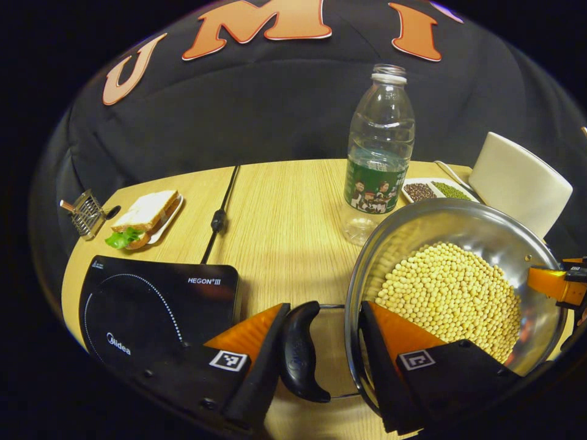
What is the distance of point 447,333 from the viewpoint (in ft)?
0.369

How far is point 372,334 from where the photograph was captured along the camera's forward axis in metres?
0.088

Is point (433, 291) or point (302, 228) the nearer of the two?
point (433, 291)

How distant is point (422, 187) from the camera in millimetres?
302

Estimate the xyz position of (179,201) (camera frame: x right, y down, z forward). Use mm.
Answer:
(-224, -39, 334)

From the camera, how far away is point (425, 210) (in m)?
0.155

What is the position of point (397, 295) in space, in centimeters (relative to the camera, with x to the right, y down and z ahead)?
(10.3, 8.8, 16.3)

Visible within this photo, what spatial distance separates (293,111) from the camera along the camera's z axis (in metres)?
0.373

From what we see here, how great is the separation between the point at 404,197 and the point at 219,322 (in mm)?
338

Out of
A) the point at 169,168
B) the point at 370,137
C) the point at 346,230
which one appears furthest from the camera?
the point at 169,168

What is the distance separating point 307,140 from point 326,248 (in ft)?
1.056

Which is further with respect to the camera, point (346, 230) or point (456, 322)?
point (346, 230)

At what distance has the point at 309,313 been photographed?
0.403ft

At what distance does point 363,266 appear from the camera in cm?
12.5

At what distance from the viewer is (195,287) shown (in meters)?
0.154

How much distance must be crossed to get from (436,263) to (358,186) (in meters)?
0.137

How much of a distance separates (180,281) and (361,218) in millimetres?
209
